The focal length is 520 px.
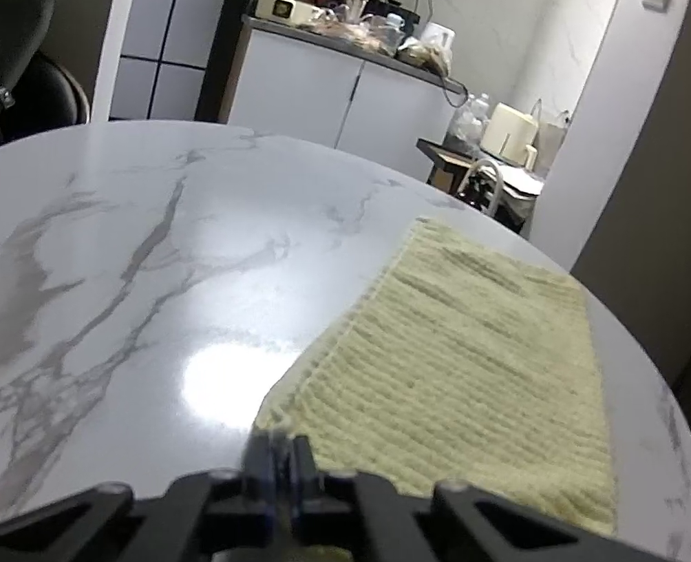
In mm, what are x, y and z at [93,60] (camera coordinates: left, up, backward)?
(415, 393, -741)

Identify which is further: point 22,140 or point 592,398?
point 22,140

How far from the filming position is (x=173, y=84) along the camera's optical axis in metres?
2.434

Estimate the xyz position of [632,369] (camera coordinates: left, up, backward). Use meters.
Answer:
(-0.241, -0.066, -0.372)

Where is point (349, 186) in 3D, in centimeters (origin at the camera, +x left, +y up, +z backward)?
(-0.5, 9.1, -48.9)

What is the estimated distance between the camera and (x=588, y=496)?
199 millimetres

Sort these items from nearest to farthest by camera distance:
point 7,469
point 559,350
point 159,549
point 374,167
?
point 159,549 < point 7,469 < point 559,350 < point 374,167

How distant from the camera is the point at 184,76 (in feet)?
7.947

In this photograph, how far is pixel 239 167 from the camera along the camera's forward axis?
0.434 metres

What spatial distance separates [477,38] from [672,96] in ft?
5.870

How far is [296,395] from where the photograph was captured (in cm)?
19.4

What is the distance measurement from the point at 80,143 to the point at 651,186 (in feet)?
4.365

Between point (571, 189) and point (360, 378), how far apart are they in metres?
1.285

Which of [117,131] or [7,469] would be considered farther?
[117,131]

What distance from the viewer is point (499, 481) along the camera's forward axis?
0.188 meters

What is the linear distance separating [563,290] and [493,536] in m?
0.390

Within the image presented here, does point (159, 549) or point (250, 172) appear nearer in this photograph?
point (159, 549)

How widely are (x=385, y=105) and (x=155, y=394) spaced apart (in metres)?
2.182

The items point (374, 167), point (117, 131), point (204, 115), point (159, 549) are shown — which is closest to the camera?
point (159, 549)

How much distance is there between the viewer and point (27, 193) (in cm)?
27.4

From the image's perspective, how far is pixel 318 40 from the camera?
6.413 feet

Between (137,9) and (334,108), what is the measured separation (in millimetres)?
1159

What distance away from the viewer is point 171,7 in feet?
7.251
